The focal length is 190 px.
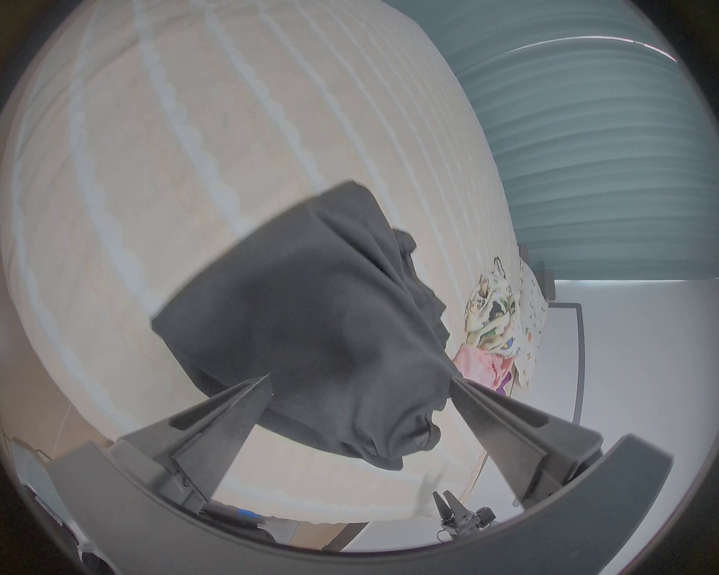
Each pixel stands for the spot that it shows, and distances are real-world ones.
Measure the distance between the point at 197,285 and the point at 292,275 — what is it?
0.060 metres

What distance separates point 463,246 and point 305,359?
0.363 m

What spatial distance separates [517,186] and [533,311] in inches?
34.72

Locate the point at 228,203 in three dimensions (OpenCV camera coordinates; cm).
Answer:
(-8.9, -5.8, 11.2)

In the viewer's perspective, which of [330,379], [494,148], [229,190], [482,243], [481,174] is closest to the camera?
[229,190]

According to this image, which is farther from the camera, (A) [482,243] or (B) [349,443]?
(A) [482,243]

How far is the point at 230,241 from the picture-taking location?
11.4 centimetres

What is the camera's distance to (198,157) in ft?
0.308

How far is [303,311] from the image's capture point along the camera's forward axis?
13.4 centimetres

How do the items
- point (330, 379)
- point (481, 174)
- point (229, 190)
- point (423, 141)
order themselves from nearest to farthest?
point (229, 190) → point (330, 379) → point (423, 141) → point (481, 174)

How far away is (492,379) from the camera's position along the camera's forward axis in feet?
1.094

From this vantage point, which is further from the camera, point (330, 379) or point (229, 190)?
point (330, 379)

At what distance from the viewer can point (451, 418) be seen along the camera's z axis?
354mm

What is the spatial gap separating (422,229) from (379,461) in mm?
307

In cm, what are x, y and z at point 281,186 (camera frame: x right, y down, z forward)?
(-6.0, -7.9, 13.6)

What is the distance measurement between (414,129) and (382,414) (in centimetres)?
41.3

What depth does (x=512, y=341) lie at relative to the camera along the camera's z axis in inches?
13.48

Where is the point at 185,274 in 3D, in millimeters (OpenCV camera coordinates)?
(-107, -8, 96)

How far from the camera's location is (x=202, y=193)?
99mm

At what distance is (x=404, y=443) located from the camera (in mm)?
194

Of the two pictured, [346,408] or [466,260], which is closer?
[346,408]

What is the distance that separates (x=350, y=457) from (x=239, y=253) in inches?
9.15

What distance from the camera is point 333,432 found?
0.481 ft
